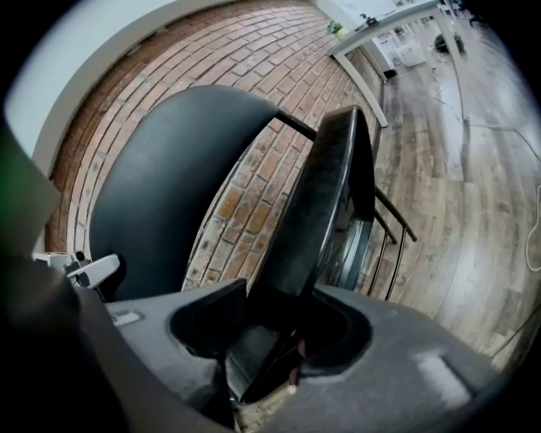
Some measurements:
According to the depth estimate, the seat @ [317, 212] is 10 cm from the camera.
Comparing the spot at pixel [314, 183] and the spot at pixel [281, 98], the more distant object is the spot at pixel [281, 98].
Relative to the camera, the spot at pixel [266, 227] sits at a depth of 47 cm.
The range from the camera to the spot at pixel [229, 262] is 43 cm.
